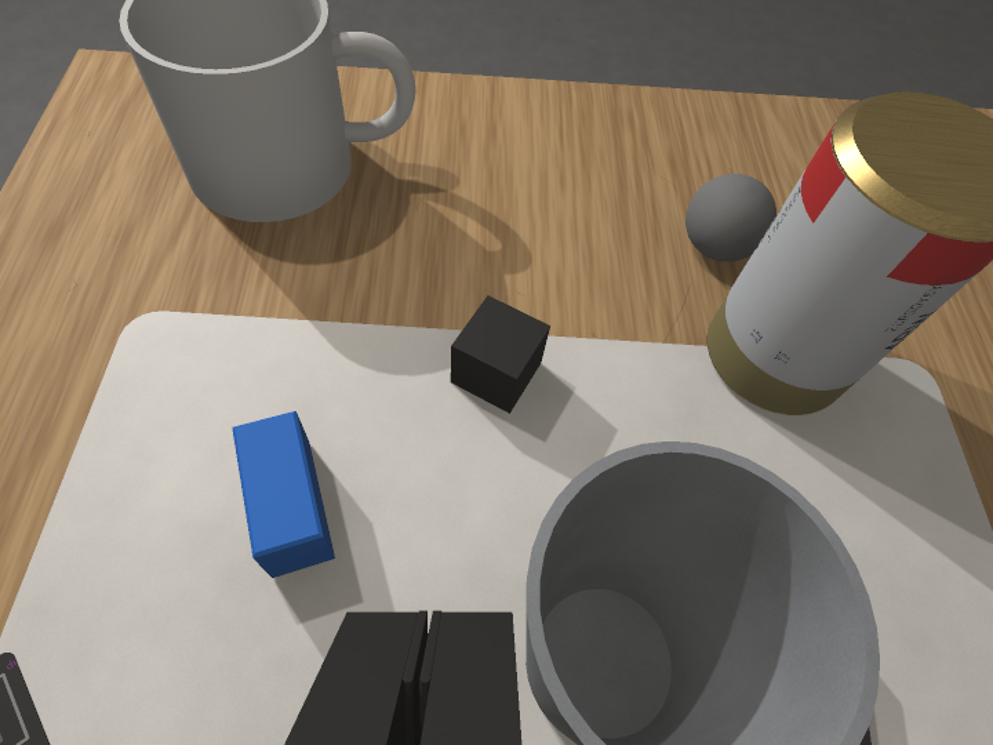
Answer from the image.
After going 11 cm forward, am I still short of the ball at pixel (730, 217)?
Yep
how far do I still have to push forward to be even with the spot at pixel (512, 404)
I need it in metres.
0.17 m
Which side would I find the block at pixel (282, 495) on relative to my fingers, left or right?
Left
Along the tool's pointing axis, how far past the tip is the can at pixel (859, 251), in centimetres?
10 cm
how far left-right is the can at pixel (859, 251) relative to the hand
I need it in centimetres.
Right 13 cm
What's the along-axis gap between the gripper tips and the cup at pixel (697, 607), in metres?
0.10 m
